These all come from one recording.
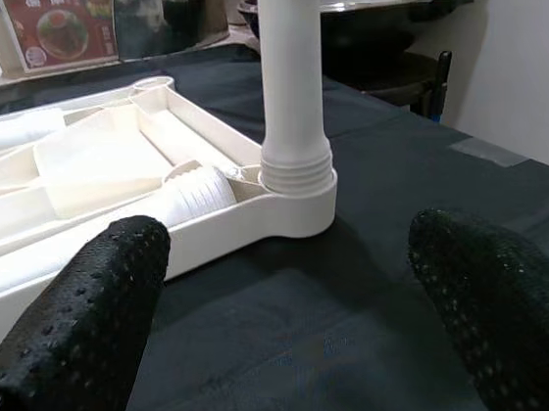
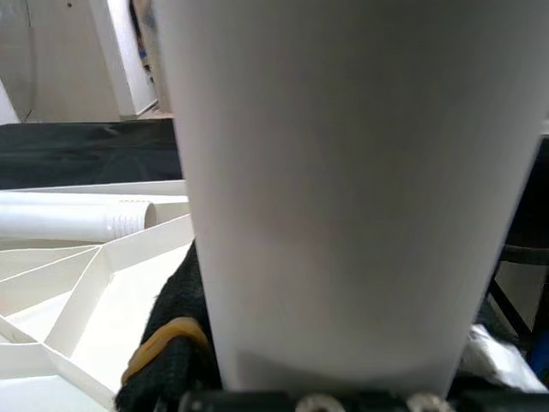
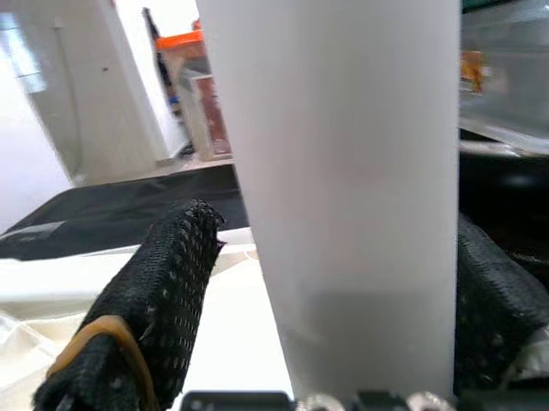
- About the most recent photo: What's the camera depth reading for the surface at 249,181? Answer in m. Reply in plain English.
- The surface at 249,181 is at a depth of 0.060m.
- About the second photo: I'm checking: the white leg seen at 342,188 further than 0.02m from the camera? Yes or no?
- yes
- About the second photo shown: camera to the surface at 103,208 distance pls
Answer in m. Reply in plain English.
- The surface at 103,208 lies at roughly 0.332m from the camera.
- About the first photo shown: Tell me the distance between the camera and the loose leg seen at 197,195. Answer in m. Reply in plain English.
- Measured from the camera, the loose leg seen at 197,195 is 0.241m away.
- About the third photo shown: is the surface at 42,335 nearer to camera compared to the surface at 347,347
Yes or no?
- no
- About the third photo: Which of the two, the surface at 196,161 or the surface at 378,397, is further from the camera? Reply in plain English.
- Of the surface at 196,161 and the surface at 378,397, the one with the larger depth is the surface at 196,161.
